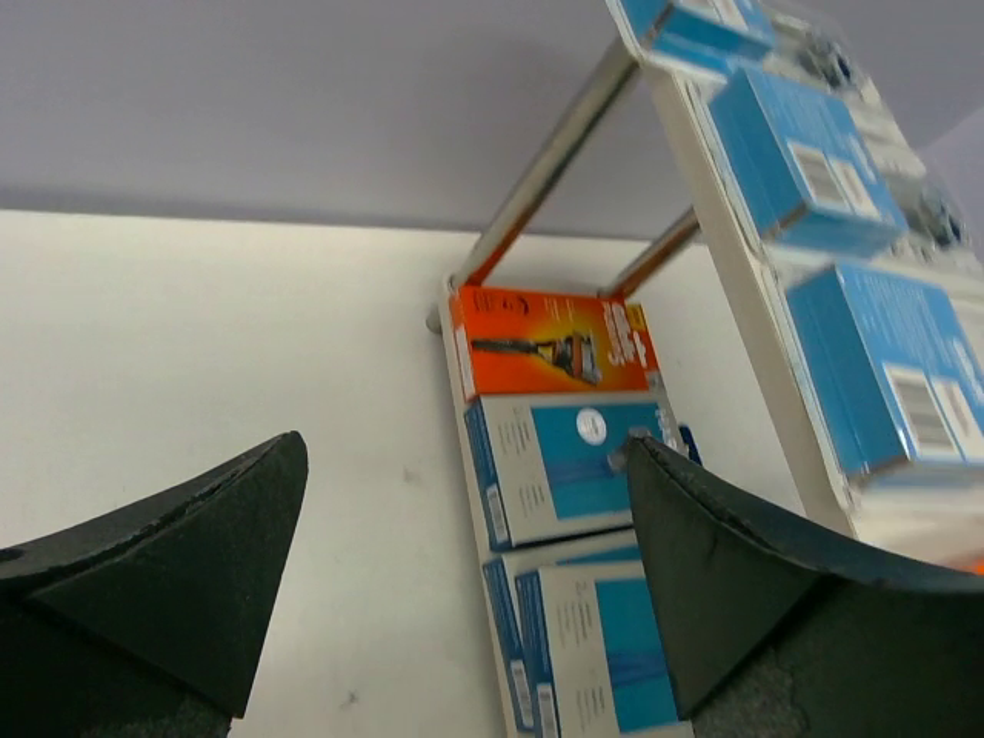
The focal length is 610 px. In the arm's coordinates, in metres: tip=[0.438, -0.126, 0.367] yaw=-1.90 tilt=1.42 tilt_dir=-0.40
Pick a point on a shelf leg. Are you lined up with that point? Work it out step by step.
Shelf leg: pixel (674, 239)
Where the gripper would land, going straight down: (282, 621)
Offset right in the image ≈ 0.250 m
Offset up in the image ≈ 0.301 m
Image right, in the arm's axes = (cos(yaw), sin(yaw)) = (cos(-1.90), sin(-1.90)) = (-0.323, -0.946)
Image up, in the arm's axes = (-sin(yaw), cos(yaw)) = (0.946, -0.323)
Move = offset right × image right + offset up × image up = 0.250 × (-0.323, -0.946) + 0.301 × (0.946, -0.323) = (0.204, -0.334) m
New position = tip + move = (0.438, -0.126) + (0.204, -0.334) = (0.642, -0.460) m
Length of the move = √(0.204² + (-0.334)²) = 0.391 m
Lined up (within 0.02 m)? 0.391 ≥ 0.02, so no
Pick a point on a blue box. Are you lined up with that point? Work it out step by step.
Blue box: pixel (894, 365)
Where the gripper would land, going straight down: (282, 621)
Offset right in the image ≈ 0.154 m
Offset up in the image ≈ 0.050 m
Image right, in the arm's axes = (cos(yaw), sin(yaw)) = (cos(-1.90), sin(-1.90)) = (-0.323, -0.946)
Image up, in the arm's axes = (-sin(yaw), cos(yaw)) = (0.946, -0.323)
Move = offset right × image right + offset up × image up = 0.154 × (-0.323, -0.946) + 0.050 × (0.946, -0.323) = (-0.002, -0.162) m
New position = tip + move = (0.438, -0.126) + (-0.002, -0.162) = (0.436, -0.288) m
Length of the move = √((-0.002)² + (-0.162)²) = 0.162 m
Lined up (within 0.02 m)? 0.162 ≥ 0.02, so no
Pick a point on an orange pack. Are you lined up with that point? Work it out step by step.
Orange pack: pixel (525, 342)
Where the gripper would land, going straight down: (282, 621)
Offset right in the image ≈ 0.149 m
Offset up in the image ≈ 0.220 m
Image right, in the arm's axes = (cos(yaw), sin(yaw)) = (cos(-1.90), sin(-1.90)) = (-0.323, -0.946)
Image up, in the arm's axes = (-sin(yaw), cos(yaw)) = (0.946, -0.323)
Move = offset right × image right + offset up × image up = 0.149 × (-0.323, -0.946) + 0.220 × (0.946, -0.323) = (0.160, -0.212) m
New position = tip + move = (0.438, -0.126) + (0.160, -0.212) = (0.598, -0.338) m
Length of the move = √(0.160² + (-0.212)²) = 0.266 m
Lined up (within 0.02 m)? 0.266 ≥ 0.02, so no
